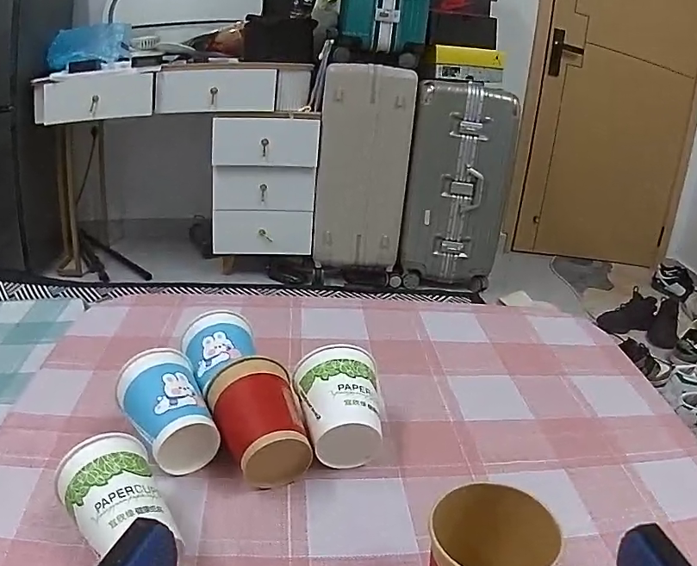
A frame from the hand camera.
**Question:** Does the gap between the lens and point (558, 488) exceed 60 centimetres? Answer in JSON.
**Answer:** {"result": false}

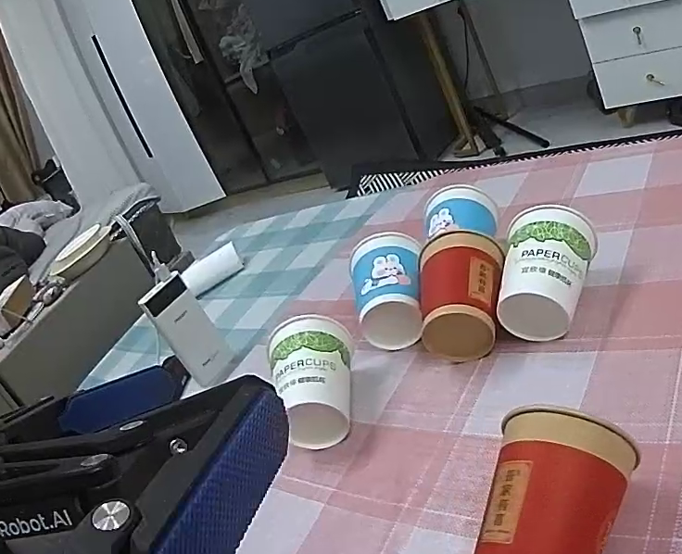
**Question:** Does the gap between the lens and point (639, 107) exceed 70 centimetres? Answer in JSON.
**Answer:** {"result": true}

